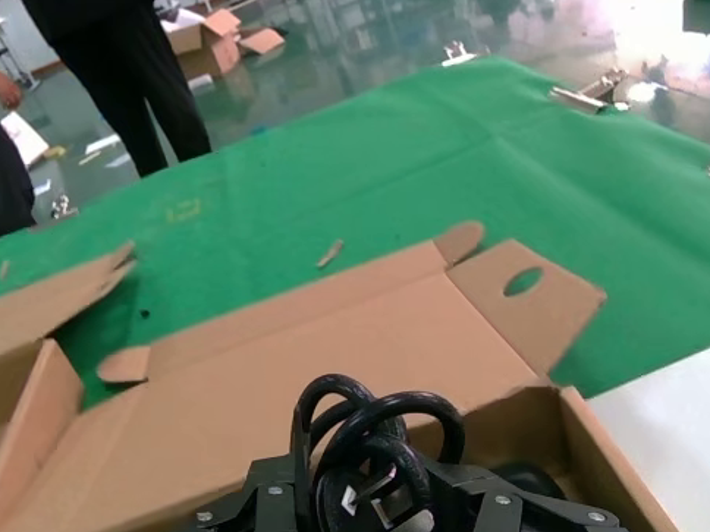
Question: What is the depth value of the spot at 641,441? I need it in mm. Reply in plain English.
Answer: From where the picture was taken, the spot at 641,441 is about 273 mm away.

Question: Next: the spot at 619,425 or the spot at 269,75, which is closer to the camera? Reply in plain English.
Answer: Between the spot at 619,425 and the spot at 269,75, the one closer to the camera is the spot at 619,425.

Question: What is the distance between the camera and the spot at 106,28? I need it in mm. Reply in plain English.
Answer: The depth at the spot at 106,28 is 1623 mm.

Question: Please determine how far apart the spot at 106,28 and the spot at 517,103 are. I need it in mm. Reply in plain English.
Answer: Taking depth into account, the spot at 106,28 and the spot at 517,103 are 1461 mm apart.

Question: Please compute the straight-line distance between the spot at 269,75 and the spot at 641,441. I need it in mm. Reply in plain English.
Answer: Going straight from the spot at 269,75 to the spot at 641,441 covers 3832 mm.

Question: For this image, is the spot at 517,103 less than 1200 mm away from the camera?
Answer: Yes

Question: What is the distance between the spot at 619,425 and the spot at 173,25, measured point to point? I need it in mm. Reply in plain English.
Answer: The 3D distance between the spot at 619,425 and the spot at 173,25 comes to 4285 mm.

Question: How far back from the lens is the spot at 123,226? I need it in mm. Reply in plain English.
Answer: The spot at 123,226 sits 665 mm from the camera.

